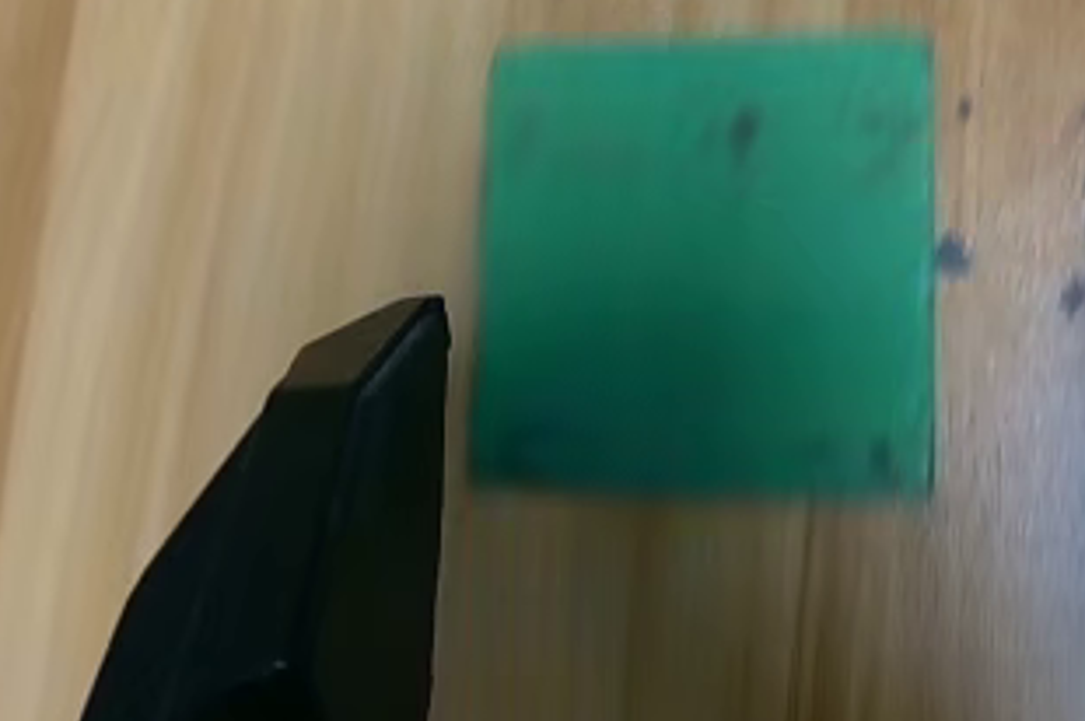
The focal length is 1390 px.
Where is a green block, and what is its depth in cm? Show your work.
Pixel: (705, 260)
Opposite edges: (477, 266), (939, 266)
Apparent size = 939 - 477 = 462 px
Physical size ≈ 5.1 cm
Depth = focal length · physical size / apparent size = 1390 · 5.1 / 462 = 15.3 cm
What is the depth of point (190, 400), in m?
0.159
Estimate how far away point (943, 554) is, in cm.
14.2
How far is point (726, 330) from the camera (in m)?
0.149
